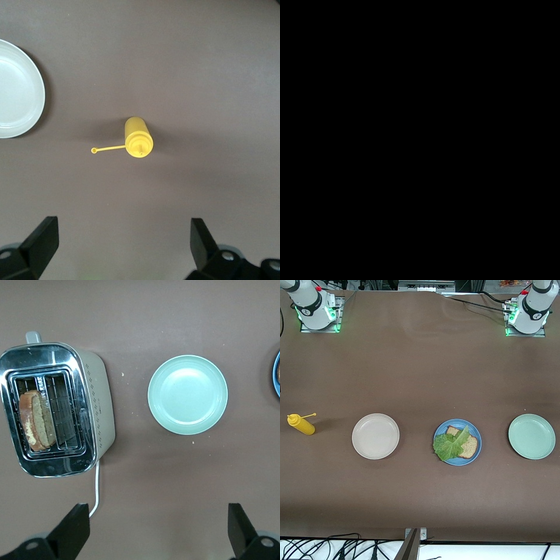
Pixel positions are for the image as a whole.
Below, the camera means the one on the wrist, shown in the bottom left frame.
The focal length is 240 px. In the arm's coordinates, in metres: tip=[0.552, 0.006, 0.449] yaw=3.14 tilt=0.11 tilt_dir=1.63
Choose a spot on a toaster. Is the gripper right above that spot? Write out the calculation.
Toaster: pixel (96, 405)
Where the gripper would land: (168, 408)
Gap right in the picture ≈ -0.140 m
Gap up in the picture ≈ 0.031 m
Picture right, in the arm's axes = (cos(yaw), sin(yaw)) = (cos(3.14), sin(3.14)) = (-1.000, 0.002)
Picture up, in the arm's axes = (-sin(yaw), cos(yaw)) = (-0.002, -1.000)
Move = gap right × picture right + gap up × picture up = -0.140 × (-1.000, 0.002) + 0.031 × (-0.002, -1.000) = (0.140, -0.031) m
Target = tip + move = (0.552, 0.006) + (0.140, -0.031) = (0.692, -0.025) m
Length of the move = √(0.140² + (-0.031)²) = 0.143 m
Lined up (within 0.02 m)? 0.143 ≥ 0.02, so no
